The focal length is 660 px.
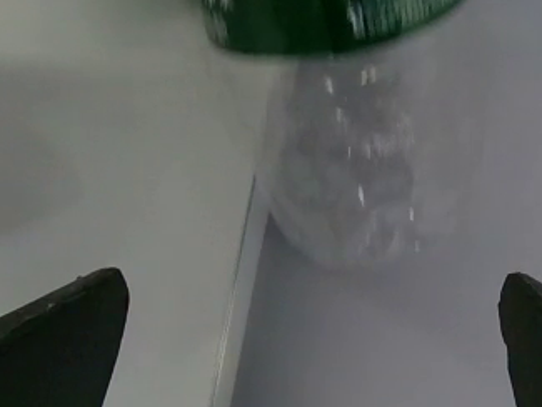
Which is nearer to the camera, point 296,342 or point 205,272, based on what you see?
point 205,272

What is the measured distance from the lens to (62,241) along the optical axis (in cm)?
17.4

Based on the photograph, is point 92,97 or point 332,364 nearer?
point 92,97

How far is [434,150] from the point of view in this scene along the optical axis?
197 mm

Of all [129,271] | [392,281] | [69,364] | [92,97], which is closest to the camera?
[69,364]

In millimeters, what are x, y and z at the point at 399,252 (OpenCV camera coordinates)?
(42, 16, 211)

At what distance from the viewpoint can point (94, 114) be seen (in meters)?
0.17

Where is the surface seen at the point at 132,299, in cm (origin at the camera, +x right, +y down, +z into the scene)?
(-4.0, 2.8, 19.4)

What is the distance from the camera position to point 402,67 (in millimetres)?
178

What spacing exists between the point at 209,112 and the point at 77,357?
0.08m

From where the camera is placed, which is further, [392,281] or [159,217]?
[392,281]

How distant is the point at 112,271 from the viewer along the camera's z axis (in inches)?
6.41

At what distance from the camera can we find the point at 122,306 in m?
0.16

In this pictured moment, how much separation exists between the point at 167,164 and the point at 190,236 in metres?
0.03

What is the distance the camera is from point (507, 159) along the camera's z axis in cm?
18.9

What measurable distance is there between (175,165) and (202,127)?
0.01 metres

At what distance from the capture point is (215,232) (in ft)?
0.67

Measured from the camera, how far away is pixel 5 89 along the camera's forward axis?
0.502 feet

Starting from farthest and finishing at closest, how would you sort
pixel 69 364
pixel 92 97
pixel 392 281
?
1. pixel 392 281
2. pixel 92 97
3. pixel 69 364

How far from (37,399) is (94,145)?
0.07 m

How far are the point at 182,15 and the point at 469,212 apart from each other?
0.337 ft

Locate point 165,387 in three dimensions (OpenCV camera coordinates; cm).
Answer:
(-3.3, 5.9, 21.4)

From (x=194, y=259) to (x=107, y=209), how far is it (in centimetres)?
3.5
